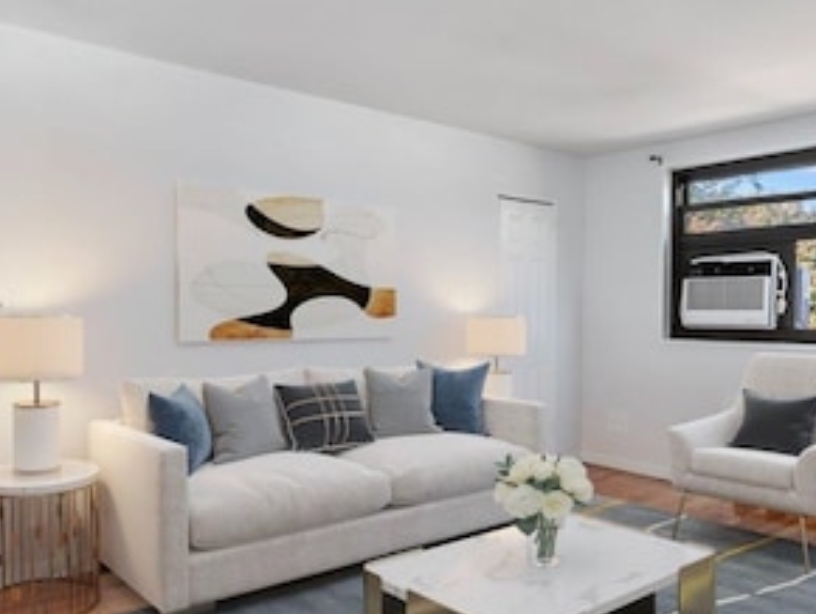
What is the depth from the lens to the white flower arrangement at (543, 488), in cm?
246.4
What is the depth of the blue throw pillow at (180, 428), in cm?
328.9
